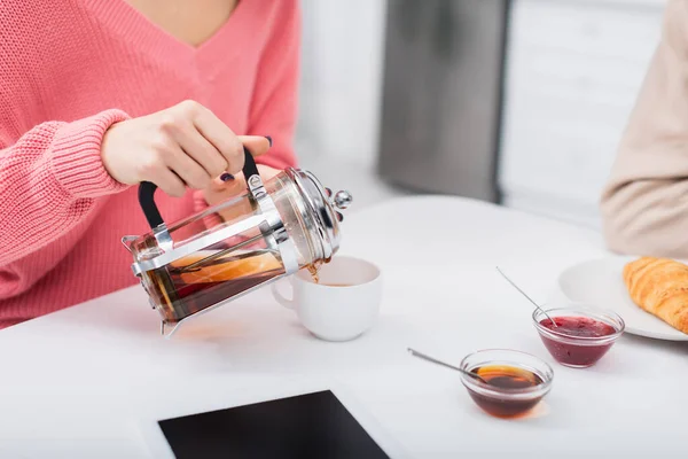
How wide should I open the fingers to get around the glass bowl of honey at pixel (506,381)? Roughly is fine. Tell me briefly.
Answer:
Something like 78 millimetres.
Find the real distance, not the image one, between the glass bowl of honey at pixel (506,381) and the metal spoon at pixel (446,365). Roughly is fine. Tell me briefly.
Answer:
Close to 56 millimetres.
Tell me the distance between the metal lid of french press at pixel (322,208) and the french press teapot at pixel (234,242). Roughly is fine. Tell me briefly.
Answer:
About 85 millimetres, straight-line.
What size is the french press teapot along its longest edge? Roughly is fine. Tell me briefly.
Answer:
Roughly 202 millimetres.
